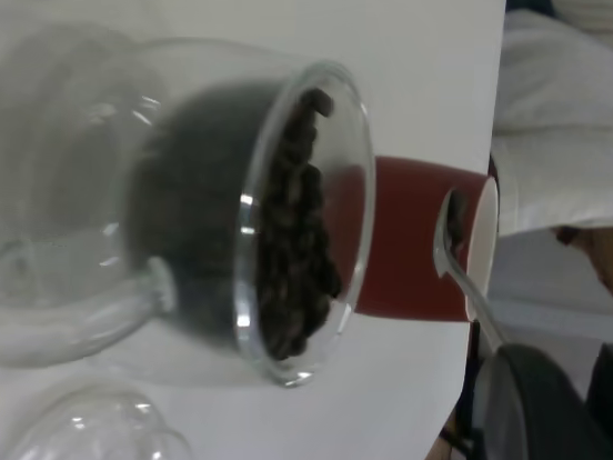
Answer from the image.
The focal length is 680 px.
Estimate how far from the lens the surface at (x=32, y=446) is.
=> 206 mm.
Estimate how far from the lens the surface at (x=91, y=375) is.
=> 226 mm.
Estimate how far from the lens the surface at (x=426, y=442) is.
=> 748 mm.
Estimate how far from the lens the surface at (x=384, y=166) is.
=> 365 mm.
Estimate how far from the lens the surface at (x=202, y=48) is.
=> 260 mm.
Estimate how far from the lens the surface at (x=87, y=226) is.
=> 206 mm.
